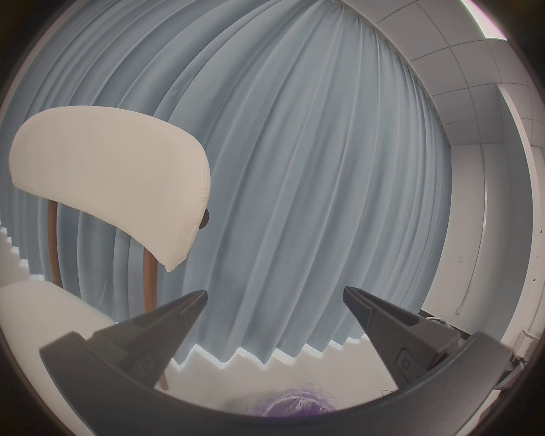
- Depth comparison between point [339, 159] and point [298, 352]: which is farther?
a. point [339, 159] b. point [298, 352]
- b.
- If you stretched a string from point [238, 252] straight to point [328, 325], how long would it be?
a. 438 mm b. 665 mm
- b.
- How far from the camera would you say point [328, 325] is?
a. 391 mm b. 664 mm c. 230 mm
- b.
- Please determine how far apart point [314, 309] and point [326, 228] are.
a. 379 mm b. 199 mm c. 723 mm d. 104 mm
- a.
